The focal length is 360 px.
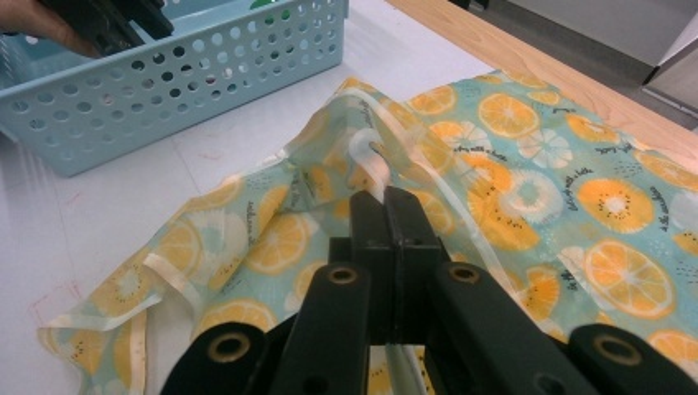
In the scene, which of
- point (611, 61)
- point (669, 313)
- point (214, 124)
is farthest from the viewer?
point (611, 61)

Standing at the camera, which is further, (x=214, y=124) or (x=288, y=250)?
(x=214, y=124)

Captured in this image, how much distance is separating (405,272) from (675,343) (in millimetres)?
219

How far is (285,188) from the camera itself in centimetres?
23.7

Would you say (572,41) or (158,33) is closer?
(158,33)

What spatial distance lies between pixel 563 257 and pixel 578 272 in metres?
0.012

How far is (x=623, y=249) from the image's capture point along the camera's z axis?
231 mm

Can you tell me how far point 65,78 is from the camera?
0.750ft

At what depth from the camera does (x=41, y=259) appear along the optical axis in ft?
0.783

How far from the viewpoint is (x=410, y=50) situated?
0.381m

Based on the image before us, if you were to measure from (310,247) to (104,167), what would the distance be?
18.8cm

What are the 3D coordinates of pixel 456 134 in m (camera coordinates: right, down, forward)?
(0.090, -0.052, 0.298)

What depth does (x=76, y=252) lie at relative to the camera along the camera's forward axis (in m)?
0.241

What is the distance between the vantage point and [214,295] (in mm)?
216

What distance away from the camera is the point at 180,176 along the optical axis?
28.0 cm

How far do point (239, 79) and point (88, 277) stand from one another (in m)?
0.187

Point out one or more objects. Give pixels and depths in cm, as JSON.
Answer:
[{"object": "orange-slice print cloth bag", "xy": [527, 180], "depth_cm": 26.8}]

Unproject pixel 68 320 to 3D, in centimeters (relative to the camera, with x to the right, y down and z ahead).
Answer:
(-15.4, 6.8, 19.5)
